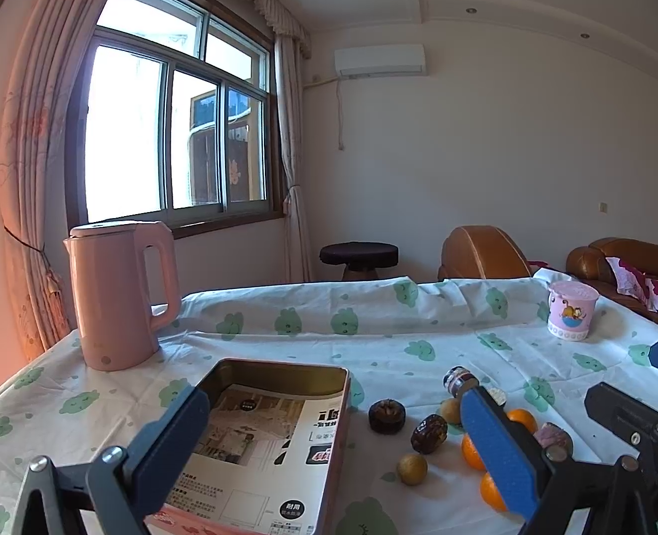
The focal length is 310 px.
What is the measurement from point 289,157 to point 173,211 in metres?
1.18

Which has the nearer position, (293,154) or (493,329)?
(493,329)

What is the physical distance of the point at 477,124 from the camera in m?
2.19

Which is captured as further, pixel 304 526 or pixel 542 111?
pixel 542 111

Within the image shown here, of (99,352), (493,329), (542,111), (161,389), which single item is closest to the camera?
(161,389)

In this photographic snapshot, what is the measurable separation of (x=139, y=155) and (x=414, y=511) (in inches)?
64.08

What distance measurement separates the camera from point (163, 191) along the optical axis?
4.484ft

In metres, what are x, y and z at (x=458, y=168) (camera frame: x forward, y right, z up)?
(2.326, 1.077, 0.861)

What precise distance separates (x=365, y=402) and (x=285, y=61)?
8.535ft

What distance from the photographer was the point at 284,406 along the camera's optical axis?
301mm

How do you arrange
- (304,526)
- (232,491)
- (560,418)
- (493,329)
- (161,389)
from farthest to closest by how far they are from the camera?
(493,329), (161,389), (560,418), (232,491), (304,526)

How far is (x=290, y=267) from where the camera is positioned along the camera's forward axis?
8.317ft

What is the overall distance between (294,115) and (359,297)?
2221 millimetres

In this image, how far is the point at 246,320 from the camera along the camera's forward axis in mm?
489

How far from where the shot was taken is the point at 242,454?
9.04 inches

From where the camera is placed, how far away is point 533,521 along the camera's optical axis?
35mm

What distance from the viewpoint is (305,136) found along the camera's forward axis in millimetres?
2631

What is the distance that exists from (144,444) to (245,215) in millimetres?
2017

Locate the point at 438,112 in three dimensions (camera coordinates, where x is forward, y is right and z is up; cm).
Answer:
(226.6, 91.9, 135.6)

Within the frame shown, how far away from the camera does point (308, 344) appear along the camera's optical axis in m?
0.45

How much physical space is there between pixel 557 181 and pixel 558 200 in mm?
166

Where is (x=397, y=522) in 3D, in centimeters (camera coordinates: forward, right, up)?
(15.7, 4.9, -18.0)

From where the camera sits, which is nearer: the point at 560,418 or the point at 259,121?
the point at 560,418
